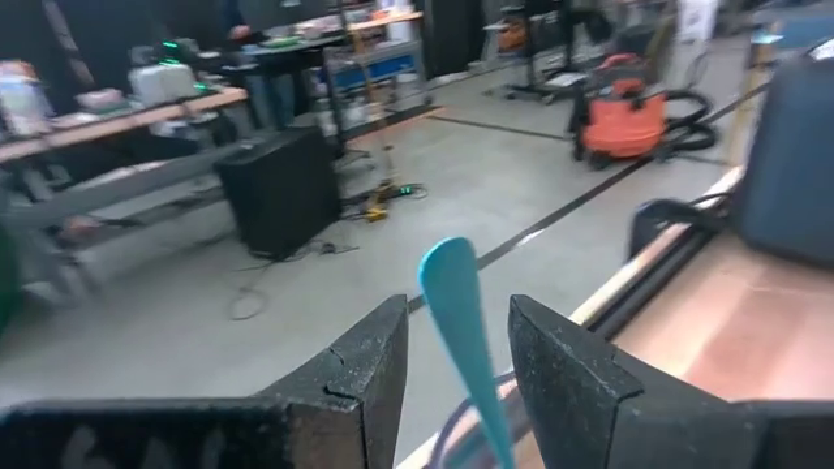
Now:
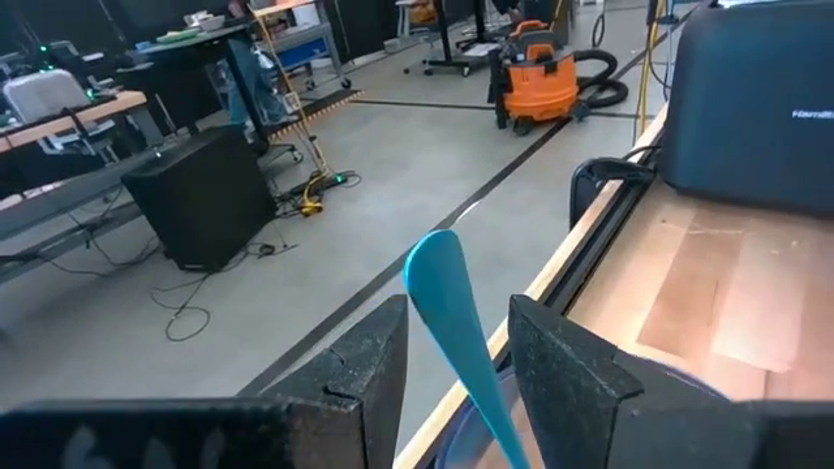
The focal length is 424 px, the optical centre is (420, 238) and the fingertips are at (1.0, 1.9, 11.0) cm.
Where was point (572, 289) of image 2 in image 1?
[615, 324]
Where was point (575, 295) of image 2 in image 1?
[617, 330]
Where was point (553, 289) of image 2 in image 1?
[595, 321]
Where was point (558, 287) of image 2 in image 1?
[600, 319]
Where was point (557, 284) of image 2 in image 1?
[599, 317]
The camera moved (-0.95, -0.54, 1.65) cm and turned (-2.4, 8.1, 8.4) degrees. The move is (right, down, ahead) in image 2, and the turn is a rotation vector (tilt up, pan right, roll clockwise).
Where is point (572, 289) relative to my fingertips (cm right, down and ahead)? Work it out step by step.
Match in image 1: (615, 324)
Lens distortion: small
Without the rotation = (615, 324) rotated by (2.4, -8.1, -8.4) degrees = (554, 278)
Shift in x = 554 − 572 = -18 px
Pixels from centre = 554 − 420 = 134 px
Depth = (focal length × move right − pixels from centre × move ahead) ÷ shift = (424 × (-0.95) − 134 × 1.65) ÷ (-18) = (-402.8 − 221.1) ÷ (-18) = -623.9 ÷ (-18) = 34.7 cm
Right of the camera = (x − centre x) × depth ÷ focal length = (572 − 420) × 34.7 ÷ 424 = 12.4 cm
Down from the camera = (y − centre y) × depth ÷ focal length = (289 − 238) × 34.7 ÷ 424 = 4.2 cm
Offset = (right, down, depth) − fingertips = (12.4, 4.2, 34.7) − (1.0, 1.9, 11.0) = (11.4, 2.3, 23.7) cm
Would closing now pinch that exact spot? no
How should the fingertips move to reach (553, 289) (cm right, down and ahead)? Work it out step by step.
Match in image 1: (595, 321)
Lens distortion: small, but the parallax is too slight for a reliable depth
Estimated depth ≈ 34.4 cm
Right of the camera = (x − centre x) × depth ÷ focal length = (553 − 420) × 34.4 ÷ 424 = 10.8 cm
Down from the camera = (y − centre y) × depth ÷ focal length = (289 − 238) × 34.4 ÷ 424 = 4.1 cm
Offset = (right, down, depth) − fingertips = (10.8, 4.1, 34.4) − (1.0, 1.9, 11.0) = (9.8, 2.2, 23.4) cm
Would closing now pinch that exact spot? no
